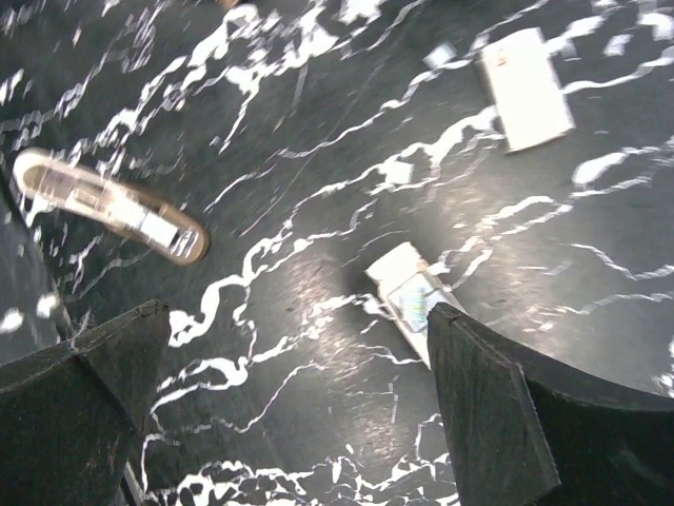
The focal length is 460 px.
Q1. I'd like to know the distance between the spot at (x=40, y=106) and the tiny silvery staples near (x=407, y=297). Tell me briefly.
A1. ~29.0 cm

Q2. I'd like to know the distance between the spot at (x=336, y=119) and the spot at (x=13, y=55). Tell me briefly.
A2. ~25.1 cm

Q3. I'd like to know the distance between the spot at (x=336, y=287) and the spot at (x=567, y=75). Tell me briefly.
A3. ~17.1 cm

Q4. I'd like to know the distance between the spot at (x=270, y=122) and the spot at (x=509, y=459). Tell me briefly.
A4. ~24.1 cm

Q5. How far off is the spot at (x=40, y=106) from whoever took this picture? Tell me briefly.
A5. 31.8 cm.

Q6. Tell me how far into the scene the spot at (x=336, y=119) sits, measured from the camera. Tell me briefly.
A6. The spot at (x=336, y=119) sits about 27.4 cm away.

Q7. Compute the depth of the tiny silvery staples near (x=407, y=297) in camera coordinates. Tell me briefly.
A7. Around 25.5 cm.

